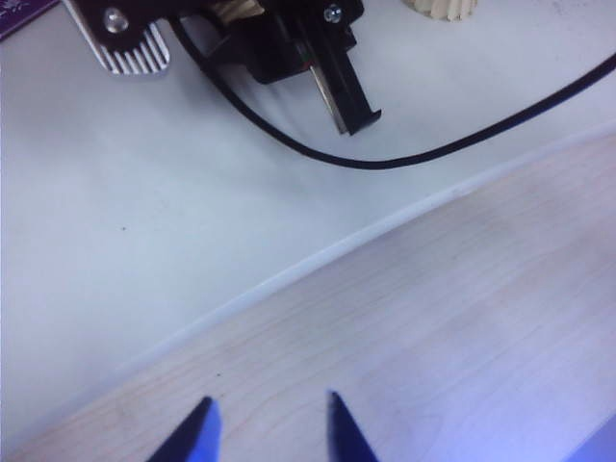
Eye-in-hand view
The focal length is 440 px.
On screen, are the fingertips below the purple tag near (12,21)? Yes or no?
Yes.
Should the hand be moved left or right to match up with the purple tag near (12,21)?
Left, no doubt.
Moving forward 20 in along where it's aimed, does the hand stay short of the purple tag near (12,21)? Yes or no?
no
